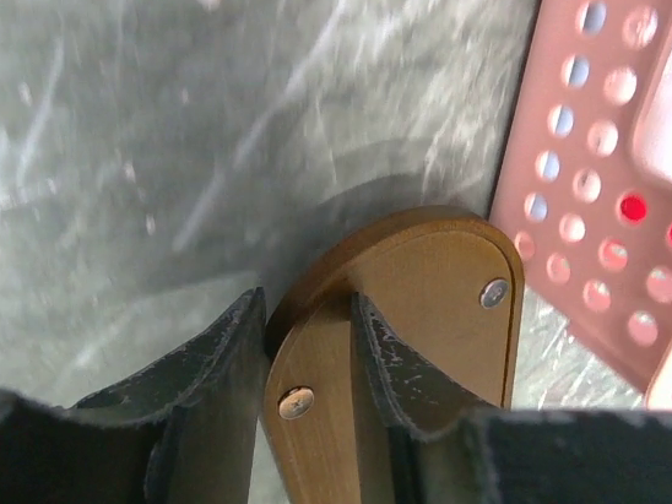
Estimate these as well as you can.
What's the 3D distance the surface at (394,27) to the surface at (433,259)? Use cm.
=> 6.7 cm
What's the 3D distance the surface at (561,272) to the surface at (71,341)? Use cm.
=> 14.7 cm
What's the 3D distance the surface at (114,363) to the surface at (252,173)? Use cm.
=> 6.9 cm
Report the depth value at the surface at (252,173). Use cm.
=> 14.5 cm
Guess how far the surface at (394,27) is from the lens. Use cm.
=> 14.4 cm
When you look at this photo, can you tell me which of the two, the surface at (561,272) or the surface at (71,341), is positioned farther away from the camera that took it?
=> the surface at (561,272)
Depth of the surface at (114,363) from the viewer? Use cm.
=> 15.4 cm
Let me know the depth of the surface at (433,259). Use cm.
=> 16.1 cm
